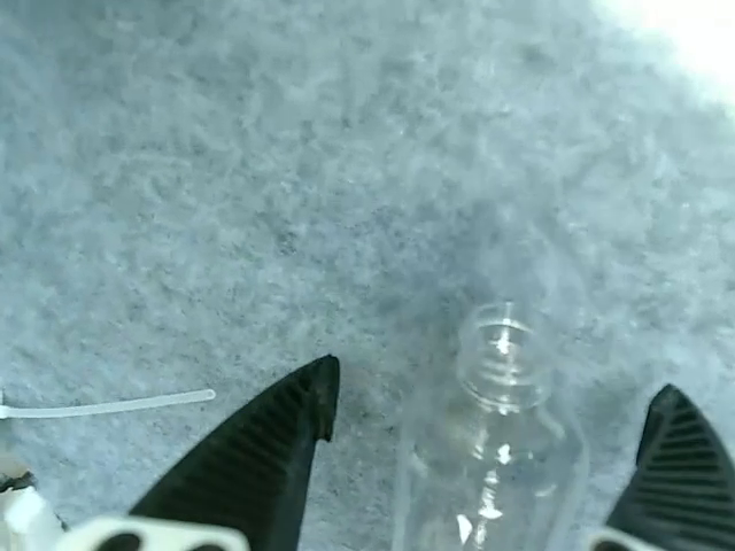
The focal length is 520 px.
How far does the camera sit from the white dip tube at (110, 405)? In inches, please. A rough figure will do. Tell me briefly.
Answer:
The distance from the camera to the white dip tube at (110, 405) is 7 inches.
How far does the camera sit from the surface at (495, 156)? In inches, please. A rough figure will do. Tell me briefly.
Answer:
The distance from the camera to the surface at (495, 156) is 4 inches.
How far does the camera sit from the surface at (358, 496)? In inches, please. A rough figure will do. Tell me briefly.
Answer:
The distance from the camera to the surface at (358, 496) is 7 inches.
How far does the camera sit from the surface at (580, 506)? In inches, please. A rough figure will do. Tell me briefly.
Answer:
The distance from the camera to the surface at (580, 506) is 6 inches.
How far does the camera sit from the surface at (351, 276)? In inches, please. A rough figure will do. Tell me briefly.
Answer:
The distance from the camera to the surface at (351, 276) is 5 inches.
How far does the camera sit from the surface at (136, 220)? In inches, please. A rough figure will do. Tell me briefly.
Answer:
The distance from the camera to the surface at (136, 220) is 5 inches.
